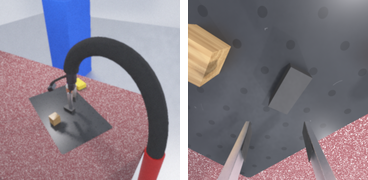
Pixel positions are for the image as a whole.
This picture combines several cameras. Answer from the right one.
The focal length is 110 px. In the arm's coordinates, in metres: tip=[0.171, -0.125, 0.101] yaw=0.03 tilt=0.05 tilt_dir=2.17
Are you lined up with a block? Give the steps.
Block: pixel (204, 55)
Spot straight below the gripper: (278, 109)
Gap right in the picture ≈ -0.071 m
Gap up in the picture ≈ 0.082 m
Picture right, in the arm's axes = (cos(yaw), sin(yaw)) = (cos(0.03), sin(0.03)) = (1.000, 0.030)
Picture up, in the arm's axes = (-sin(yaw), cos(yaw)) = (-0.030, 1.000)
Move = gap right × picture right + gap up × picture up = -0.071 × (1.000, 0.030) + 0.082 × (-0.030, 1.000) = (-0.073, 0.080) m
New position = tip + move = (0.171, -0.125) + (-0.073, 0.080) = (0.098, -0.045) m
Distance to move = √((-0.073)² + 0.080²) = 0.108 m
Lined up (within 0.02 m)? 0.108 ≥ 0.02, so no
